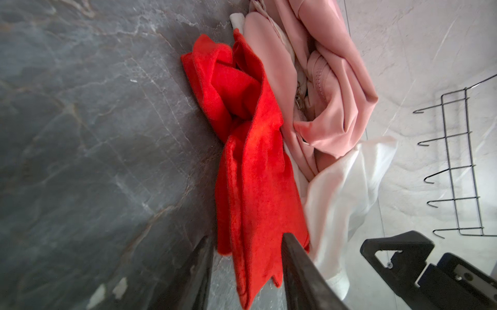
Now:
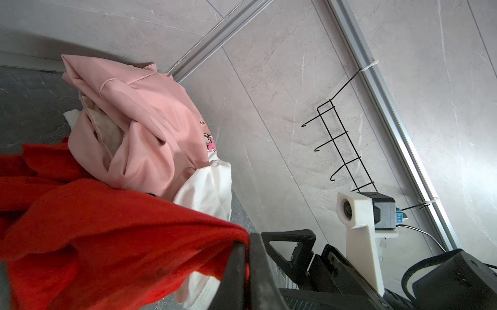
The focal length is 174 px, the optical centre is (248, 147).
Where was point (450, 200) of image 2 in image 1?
out of view
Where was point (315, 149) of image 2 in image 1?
[419, 143]
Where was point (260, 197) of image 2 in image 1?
hidden
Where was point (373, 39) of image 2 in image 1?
out of view
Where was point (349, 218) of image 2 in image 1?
moved
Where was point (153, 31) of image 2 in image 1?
out of view
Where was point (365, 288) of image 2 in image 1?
moved
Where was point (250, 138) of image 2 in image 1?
hidden
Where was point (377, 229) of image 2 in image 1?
moved
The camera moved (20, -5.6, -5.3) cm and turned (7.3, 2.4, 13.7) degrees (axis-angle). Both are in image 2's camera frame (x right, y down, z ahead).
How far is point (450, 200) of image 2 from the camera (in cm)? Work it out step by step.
In image 1: out of view, so can't triangulate
Estimated depth: about 46.5 cm
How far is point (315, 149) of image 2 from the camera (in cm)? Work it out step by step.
In image 1: (419, 143)
Lens distortion: small
With the camera's turn undone = (419, 143) rotated by (-7.3, -2.4, -13.7) degrees = (401, 127)
Shift in x = 401 - 315 = 86 px
Pixels from centre = 401 - 248 = 153 px
Depth = (focal length * move right - pixels from centre * move ahead) / shift = (174 * 20 - 153 * (-5.3)) / 86 = (3480 - (-810.9)) / 86 = 4290.9 / 86 = 49.9 cm
